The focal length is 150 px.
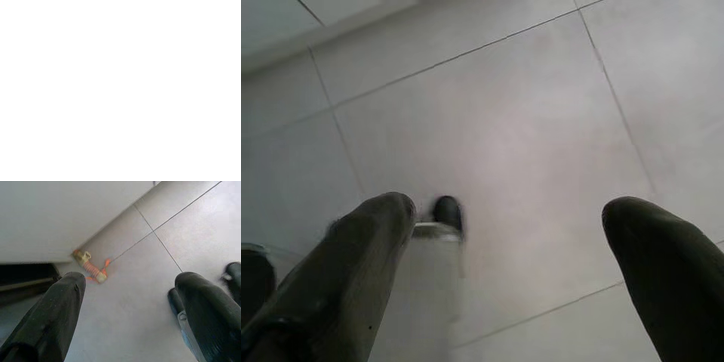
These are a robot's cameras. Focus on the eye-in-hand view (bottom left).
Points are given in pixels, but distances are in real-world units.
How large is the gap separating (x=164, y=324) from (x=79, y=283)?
2.078 feet

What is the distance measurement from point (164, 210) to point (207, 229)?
0.18 metres

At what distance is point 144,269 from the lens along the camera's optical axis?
657 mm

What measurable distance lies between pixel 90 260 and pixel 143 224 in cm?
28.9

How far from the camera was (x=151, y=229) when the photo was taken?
638mm

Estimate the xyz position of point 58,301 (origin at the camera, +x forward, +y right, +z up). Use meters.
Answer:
(0.066, -0.027, -0.013)

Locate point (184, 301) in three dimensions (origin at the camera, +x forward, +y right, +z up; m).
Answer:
(0.093, 0.038, -0.019)

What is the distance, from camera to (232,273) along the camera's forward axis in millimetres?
564

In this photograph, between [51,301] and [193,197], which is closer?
[51,301]

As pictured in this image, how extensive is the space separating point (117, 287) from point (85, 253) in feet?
0.68

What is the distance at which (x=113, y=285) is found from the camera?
685 millimetres

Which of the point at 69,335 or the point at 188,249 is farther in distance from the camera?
the point at 188,249

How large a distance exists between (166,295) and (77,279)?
1.955 feet

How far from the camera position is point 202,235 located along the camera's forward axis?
1.941ft

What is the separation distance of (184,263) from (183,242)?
0.277 feet

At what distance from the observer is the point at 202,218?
0.59 meters

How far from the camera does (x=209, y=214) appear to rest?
581mm

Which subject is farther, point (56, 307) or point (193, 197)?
point (193, 197)

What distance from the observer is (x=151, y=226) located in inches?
25.11

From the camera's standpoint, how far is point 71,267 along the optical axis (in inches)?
28.76

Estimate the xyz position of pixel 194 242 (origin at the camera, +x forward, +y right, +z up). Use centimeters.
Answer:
(60.1, 28.6, 11.1)
